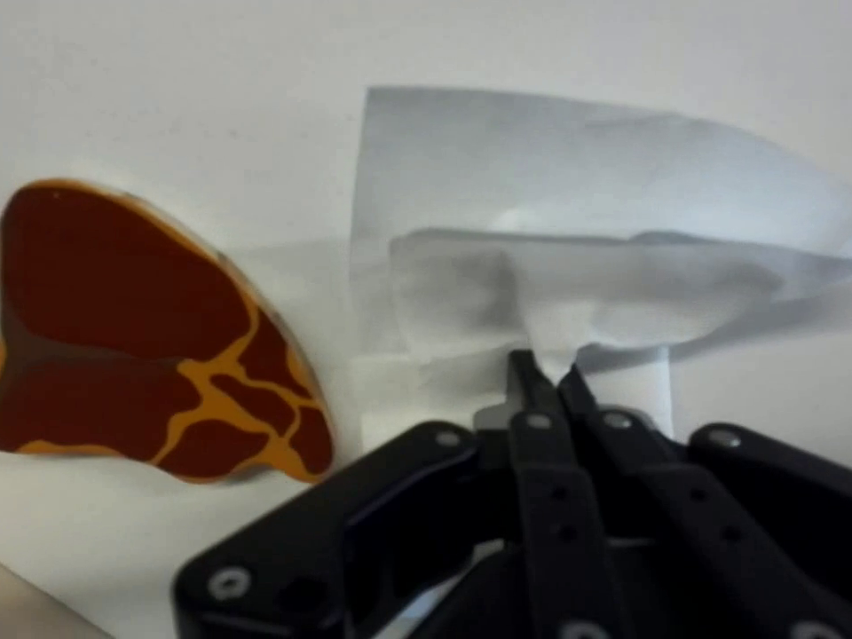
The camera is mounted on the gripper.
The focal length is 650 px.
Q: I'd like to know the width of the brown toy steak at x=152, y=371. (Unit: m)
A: 0.067 m
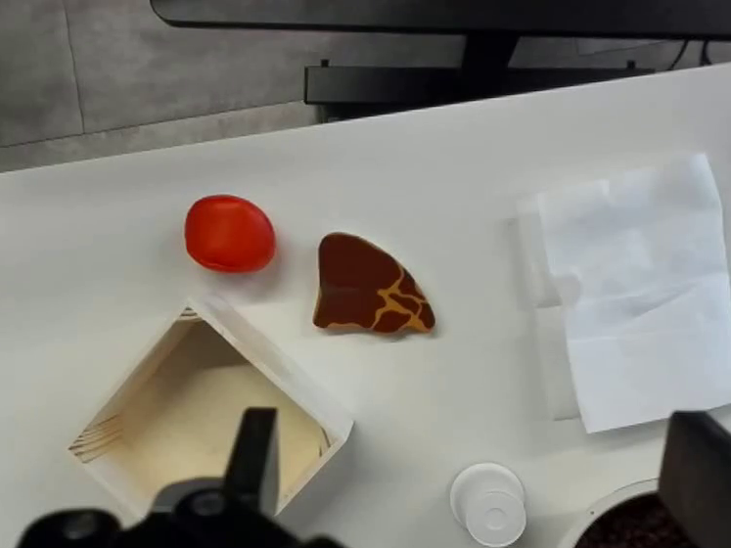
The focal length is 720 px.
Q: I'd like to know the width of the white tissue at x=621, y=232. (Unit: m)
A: 0.120 m
